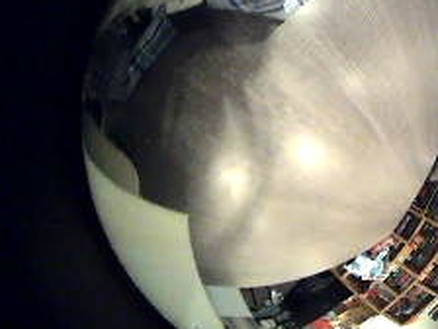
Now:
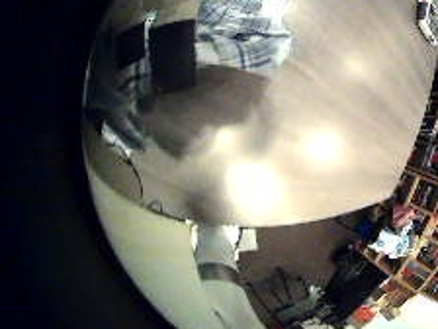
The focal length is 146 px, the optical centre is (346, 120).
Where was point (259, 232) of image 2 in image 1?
hidden
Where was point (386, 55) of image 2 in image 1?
[432, 111]
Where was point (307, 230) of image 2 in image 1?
hidden
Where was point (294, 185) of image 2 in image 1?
[328, 246]
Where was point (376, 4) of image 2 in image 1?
out of view
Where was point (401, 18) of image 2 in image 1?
out of view
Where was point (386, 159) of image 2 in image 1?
[399, 206]
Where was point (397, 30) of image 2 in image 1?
out of view
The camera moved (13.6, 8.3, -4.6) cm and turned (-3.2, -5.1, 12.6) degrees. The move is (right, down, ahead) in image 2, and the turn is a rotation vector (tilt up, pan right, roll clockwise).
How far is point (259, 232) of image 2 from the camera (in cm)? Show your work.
Match in image 1: hidden, so can't triangulate
Estimated depth ~ 94.0 cm
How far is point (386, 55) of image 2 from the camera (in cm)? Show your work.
Match in image 1: (432, 111)
Lens distortion: too large to triangulate
Estimated depth ~ 37.9 cm
